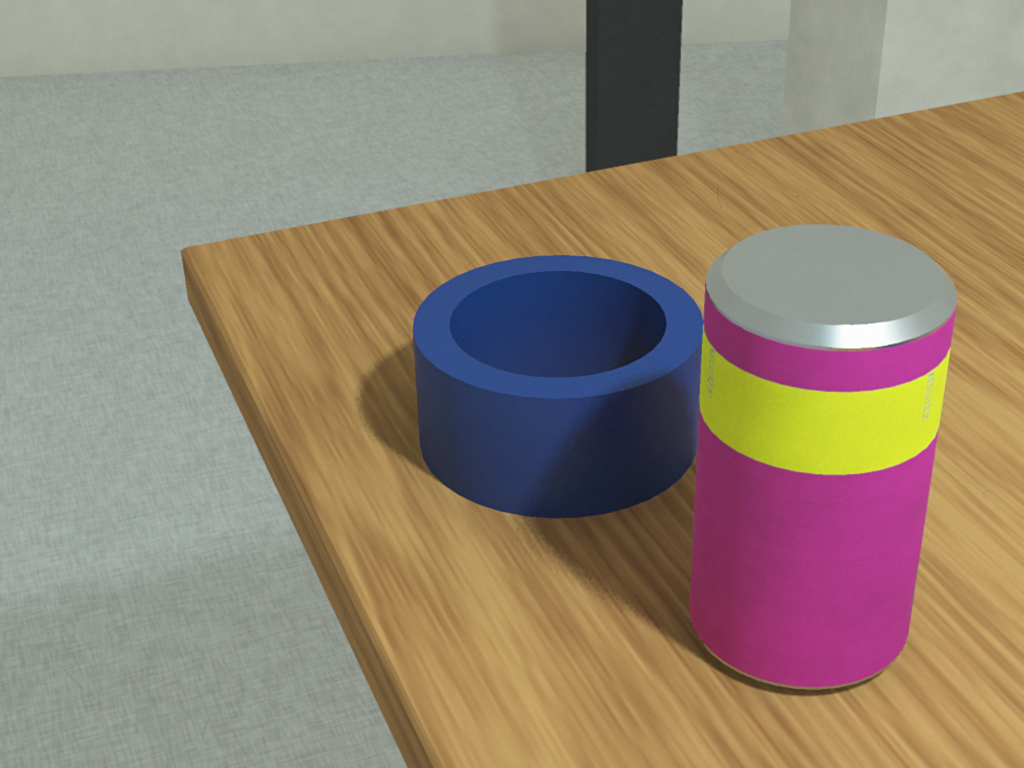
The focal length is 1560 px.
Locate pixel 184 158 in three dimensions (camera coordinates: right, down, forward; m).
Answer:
(-0.529, -0.364, 2.515)

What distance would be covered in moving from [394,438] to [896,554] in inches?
8.14

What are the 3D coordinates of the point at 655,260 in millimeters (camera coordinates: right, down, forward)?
(63, -55, 687)

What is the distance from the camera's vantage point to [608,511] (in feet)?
1.73

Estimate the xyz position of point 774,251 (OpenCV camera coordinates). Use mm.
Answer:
(72, -36, 425)

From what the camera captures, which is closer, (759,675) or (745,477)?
(745,477)

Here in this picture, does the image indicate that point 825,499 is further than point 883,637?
No

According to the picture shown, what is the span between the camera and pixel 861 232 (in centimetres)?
43.3

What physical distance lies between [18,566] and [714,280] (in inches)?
53.00

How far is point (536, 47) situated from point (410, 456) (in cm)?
243.4

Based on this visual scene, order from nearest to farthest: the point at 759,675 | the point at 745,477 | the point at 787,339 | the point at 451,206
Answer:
the point at 787,339, the point at 745,477, the point at 759,675, the point at 451,206

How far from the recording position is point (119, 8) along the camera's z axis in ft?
9.20

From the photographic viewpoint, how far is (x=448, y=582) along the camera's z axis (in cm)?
49.9

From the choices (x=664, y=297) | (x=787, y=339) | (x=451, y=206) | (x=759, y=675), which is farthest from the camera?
(x=451, y=206)

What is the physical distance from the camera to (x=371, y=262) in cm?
69.1

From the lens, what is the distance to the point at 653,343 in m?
0.57

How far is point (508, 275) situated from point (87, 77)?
2450mm

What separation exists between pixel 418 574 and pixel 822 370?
6.62 inches

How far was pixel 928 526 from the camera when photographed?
519mm

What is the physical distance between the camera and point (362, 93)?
2743 mm

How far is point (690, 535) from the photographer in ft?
1.70

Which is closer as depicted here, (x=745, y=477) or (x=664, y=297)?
(x=745, y=477)

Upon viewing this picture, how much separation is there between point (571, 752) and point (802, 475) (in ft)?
0.33
